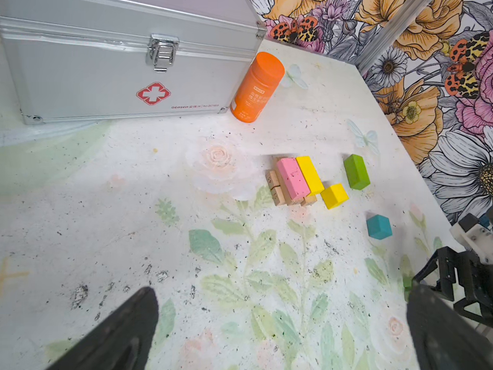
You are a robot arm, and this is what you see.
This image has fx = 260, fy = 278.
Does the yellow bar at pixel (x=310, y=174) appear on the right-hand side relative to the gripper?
yes
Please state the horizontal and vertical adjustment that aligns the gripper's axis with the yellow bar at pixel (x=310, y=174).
4.5 cm to the right / 12.4 cm down
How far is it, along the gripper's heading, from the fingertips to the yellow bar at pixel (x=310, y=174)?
29.5 cm
